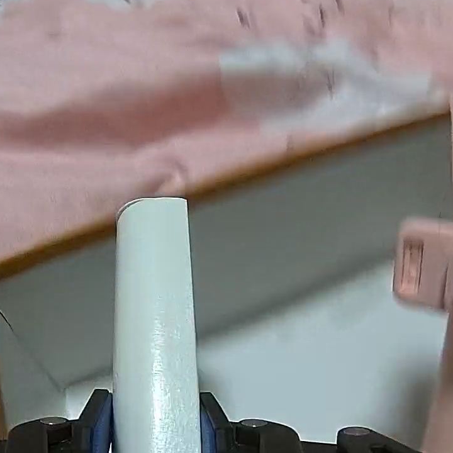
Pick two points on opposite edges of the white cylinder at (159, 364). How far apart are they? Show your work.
Real span ≈ 2.4 cm
Opposite edges: (113, 364), (196, 364)
Span in the image = 196 - 113 = 83 px
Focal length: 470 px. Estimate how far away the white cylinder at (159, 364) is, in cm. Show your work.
Depth = focal length · real span / span in the image = 470 · 2.4 / 83 = 13.6 cm
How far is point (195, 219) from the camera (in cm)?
23.2
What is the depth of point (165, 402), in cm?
12.5
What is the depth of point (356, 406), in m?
0.25
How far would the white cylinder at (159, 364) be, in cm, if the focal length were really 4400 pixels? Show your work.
Depth = focal length · real span / span in the image = 4400 · 2.4 / 83 = 127.2 cm
